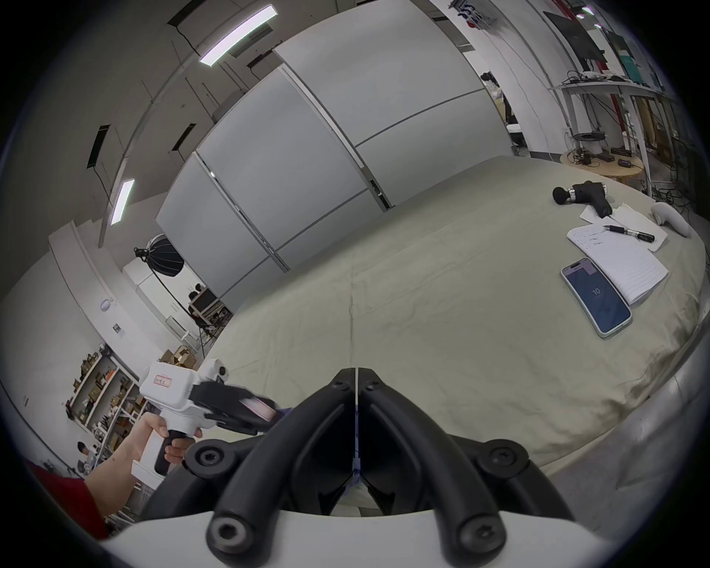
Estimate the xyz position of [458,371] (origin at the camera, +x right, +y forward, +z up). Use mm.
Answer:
(153, 270, -128)

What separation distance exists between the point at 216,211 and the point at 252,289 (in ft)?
2.72

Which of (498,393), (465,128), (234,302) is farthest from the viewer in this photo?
(234,302)

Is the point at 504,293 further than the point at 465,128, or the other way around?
the point at 465,128

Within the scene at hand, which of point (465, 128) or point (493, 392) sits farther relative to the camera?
point (465, 128)

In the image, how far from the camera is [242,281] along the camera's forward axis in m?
1.90

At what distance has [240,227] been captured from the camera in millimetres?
1611

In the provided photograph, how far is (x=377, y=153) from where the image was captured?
4.198 feet

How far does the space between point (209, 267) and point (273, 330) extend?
165.2 centimetres

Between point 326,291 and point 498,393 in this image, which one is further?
point 326,291

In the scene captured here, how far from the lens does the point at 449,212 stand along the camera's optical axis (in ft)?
2.15

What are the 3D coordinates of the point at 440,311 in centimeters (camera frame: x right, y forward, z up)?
(16.5, 37.8, -5.1)

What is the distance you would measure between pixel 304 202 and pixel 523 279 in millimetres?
1506

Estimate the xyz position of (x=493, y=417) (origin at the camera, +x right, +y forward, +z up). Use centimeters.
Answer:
(17.2, 19.0, -16.5)

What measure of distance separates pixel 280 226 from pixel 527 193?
1623mm

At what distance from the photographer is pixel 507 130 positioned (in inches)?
41.65

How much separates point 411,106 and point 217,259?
2.12 metres

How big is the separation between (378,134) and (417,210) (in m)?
0.82

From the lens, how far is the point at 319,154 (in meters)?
1.30

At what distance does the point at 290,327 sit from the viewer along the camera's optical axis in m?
0.68

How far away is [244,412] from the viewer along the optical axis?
0.613 ft

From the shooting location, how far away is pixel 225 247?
1.71 m

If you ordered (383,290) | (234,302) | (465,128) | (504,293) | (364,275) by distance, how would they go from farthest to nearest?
1. (234,302)
2. (465,128)
3. (364,275)
4. (383,290)
5. (504,293)
